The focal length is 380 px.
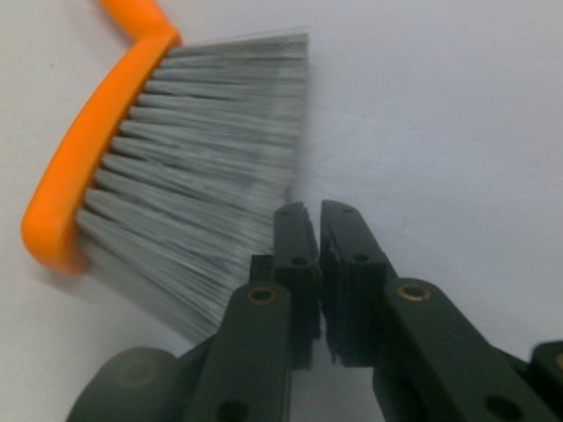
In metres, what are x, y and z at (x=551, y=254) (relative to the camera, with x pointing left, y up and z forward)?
(-0.091, -0.015, 0.129)

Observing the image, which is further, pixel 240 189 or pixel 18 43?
pixel 18 43

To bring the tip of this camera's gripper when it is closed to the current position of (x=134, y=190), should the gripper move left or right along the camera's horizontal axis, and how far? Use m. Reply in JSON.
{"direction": "left", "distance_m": 0.047}

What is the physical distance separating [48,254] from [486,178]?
153 millimetres

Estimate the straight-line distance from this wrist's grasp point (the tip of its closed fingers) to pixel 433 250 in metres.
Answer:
0.045

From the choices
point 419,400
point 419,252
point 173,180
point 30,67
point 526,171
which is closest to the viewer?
point 419,400

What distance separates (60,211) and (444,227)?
0.123m

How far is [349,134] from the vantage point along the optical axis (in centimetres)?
15.8

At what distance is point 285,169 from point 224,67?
0.061 m

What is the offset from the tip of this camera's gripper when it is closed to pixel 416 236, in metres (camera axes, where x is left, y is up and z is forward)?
(-0.038, 0.000, 0.018)

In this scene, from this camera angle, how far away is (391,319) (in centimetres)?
6.7

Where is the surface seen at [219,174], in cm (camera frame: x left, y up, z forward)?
(1.9, 1.1, 11.4)

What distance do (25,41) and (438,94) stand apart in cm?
20.3

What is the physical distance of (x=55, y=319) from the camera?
4.29 inches

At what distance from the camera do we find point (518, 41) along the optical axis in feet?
0.677

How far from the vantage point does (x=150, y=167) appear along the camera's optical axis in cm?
10.8

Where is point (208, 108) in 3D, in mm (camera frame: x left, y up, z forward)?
(26, 37, 137)

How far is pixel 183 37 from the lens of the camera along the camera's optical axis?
0.195 m

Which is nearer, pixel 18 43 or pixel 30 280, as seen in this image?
pixel 30 280

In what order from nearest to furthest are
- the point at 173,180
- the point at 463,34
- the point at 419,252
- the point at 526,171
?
the point at 173,180
the point at 419,252
the point at 526,171
the point at 463,34

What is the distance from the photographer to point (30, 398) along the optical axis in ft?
0.319

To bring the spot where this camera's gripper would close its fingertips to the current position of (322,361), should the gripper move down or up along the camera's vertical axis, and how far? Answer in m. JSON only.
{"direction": "down", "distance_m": 0.031}

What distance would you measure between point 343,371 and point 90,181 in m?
0.086

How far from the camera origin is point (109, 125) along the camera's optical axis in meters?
0.115

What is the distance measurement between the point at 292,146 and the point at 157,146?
49 mm

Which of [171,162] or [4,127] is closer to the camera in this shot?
[171,162]

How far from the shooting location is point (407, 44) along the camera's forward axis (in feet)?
0.653
